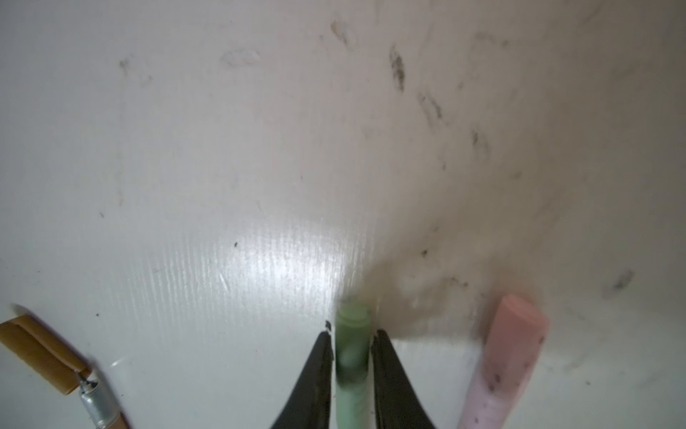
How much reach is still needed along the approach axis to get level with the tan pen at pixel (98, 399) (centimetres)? approx. 2.8 centimetres
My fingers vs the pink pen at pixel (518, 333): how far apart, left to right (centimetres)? right by 5.6 centimetres
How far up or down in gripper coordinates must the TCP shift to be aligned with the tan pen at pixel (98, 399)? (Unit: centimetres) down by 8.8 centimetres
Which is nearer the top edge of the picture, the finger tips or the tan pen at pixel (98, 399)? the finger tips
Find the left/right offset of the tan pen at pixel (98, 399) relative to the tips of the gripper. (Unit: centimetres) left by 16.4 centimetres
